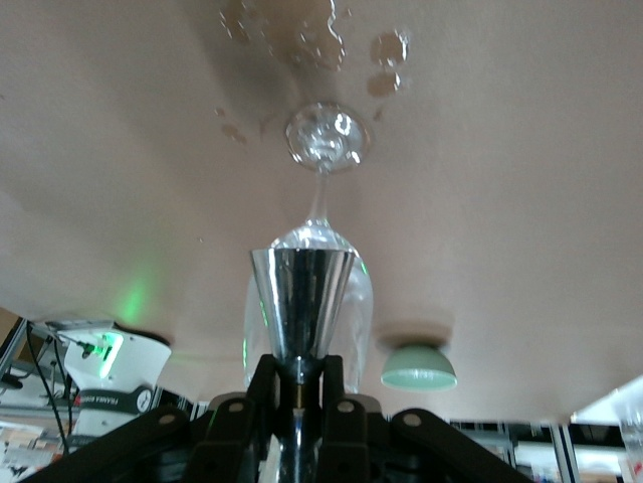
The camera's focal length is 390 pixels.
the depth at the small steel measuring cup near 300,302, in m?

The small steel measuring cup near 300,302 sits 0.131 m from the camera.

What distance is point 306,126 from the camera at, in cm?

Looking through the camera, point 306,126 is about 30.6 cm away.

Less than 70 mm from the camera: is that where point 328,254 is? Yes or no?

no

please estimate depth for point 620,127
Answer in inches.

Seen from the camera, point 620,127 lies at a depth of 11.2 in.

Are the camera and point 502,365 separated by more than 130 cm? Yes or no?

no

